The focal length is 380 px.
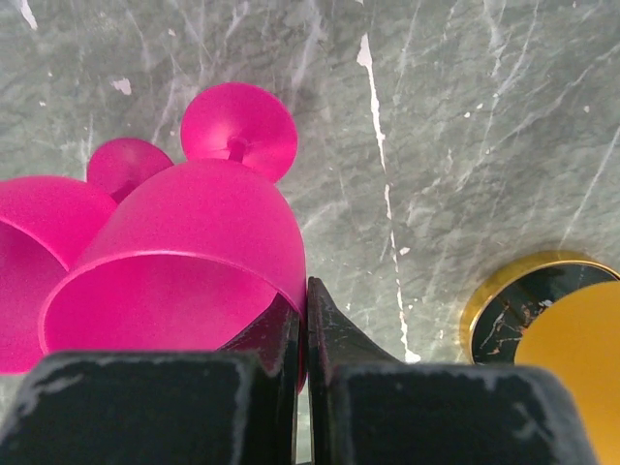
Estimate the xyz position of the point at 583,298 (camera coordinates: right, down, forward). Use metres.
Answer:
(0.132, 0.031, 0.180)

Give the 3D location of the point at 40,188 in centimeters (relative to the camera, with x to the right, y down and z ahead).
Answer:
(-12.3, -2.1, 17.1)

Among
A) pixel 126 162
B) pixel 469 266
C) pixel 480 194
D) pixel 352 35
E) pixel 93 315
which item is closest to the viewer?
pixel 93 315

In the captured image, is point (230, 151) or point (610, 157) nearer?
point (230, 151)

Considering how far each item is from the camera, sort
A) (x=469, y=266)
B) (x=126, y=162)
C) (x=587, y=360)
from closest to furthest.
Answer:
(x=587, y=360) < (x=126, y=162) < (x=469, y=266)

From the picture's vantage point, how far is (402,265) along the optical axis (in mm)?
341

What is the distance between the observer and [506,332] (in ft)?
1.145

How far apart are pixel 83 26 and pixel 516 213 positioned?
0.363 m

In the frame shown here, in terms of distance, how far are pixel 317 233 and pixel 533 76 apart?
204mm

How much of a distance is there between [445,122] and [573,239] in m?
0.165

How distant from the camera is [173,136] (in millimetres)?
291

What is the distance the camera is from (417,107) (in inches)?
11.30

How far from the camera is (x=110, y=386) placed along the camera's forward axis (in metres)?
0.035

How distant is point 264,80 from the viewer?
0.910 ft

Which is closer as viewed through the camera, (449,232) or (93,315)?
(93,315)

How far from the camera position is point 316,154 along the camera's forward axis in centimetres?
30.0

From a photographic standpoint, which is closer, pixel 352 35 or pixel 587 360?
pixel 587 360

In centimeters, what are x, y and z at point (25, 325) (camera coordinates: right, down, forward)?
(-14.4, 4.6, 19.0)

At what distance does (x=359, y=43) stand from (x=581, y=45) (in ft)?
0.530

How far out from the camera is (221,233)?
0.358ft

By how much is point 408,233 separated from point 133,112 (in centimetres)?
24.1

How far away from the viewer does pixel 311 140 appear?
295 mm

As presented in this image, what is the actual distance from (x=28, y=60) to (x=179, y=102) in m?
0.108
